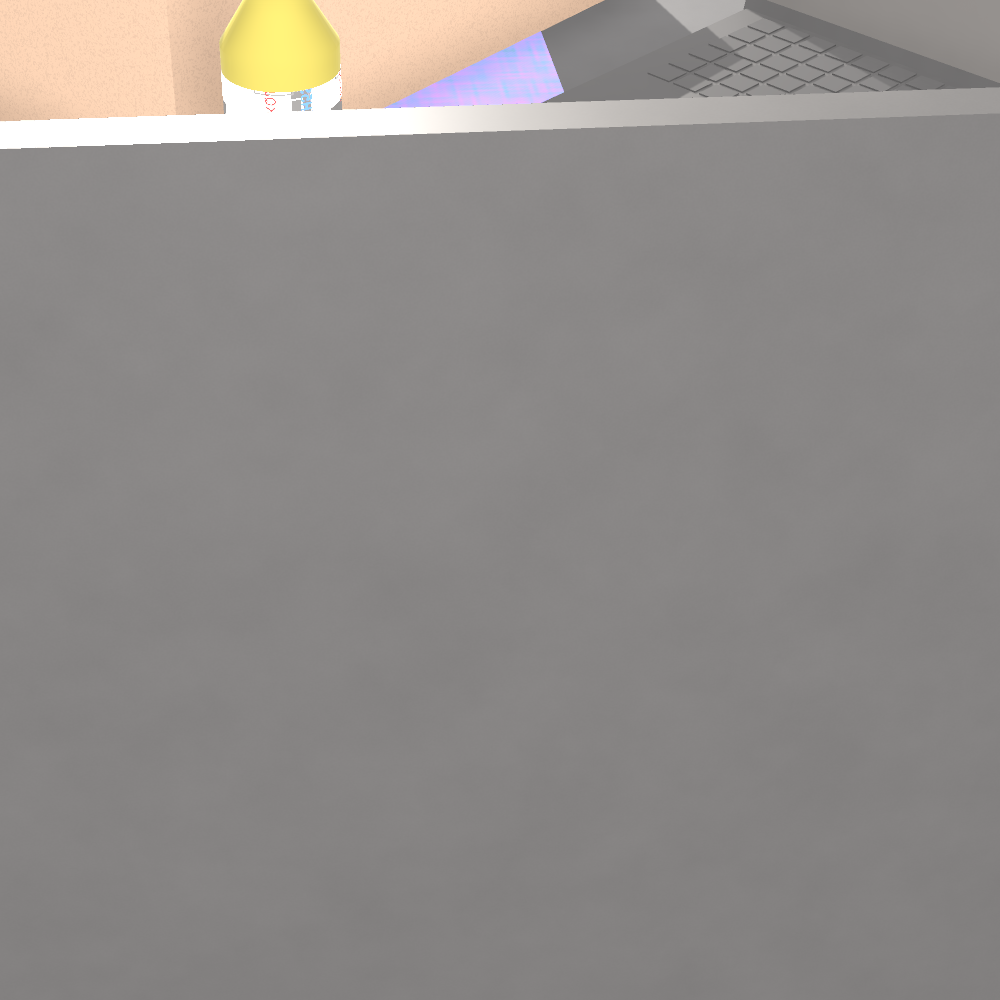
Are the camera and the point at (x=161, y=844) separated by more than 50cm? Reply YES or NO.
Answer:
YES
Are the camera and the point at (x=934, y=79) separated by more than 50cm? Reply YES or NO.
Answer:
YES
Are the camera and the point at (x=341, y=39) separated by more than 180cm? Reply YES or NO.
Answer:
NO
